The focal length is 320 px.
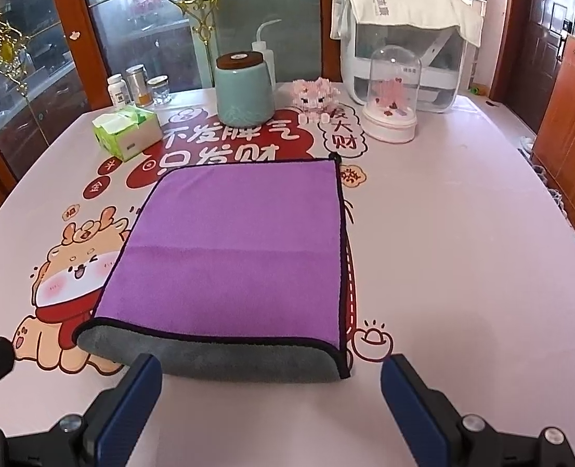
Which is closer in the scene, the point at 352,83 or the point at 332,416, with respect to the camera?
the point at 332,416

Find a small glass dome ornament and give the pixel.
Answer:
[392, 95]

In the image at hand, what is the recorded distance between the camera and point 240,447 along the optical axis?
9.17 inches

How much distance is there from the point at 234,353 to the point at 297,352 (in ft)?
0.195

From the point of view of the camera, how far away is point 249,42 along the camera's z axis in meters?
0.734

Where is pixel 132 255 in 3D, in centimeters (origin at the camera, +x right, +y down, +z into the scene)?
(-20.3, 2.6, 38.3)

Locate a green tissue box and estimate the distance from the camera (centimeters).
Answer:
(127, 131), 52.2 centimeters

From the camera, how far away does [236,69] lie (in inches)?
20.14

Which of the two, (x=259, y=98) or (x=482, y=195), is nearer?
(x=482, y=195)

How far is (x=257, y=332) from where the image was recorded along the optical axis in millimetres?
308

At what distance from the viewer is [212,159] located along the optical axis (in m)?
0.528

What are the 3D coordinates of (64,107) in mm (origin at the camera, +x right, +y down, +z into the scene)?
(-1287, -795, 1435)

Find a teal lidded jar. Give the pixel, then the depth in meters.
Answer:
(244, 87), 0.531 meters

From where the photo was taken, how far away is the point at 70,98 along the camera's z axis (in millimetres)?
1487

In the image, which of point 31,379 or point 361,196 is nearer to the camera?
point 31,379

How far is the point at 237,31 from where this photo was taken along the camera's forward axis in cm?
71.1

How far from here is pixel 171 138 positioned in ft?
1.954

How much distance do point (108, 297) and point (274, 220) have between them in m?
0.233

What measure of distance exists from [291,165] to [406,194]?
0.182m

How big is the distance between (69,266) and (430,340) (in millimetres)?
479
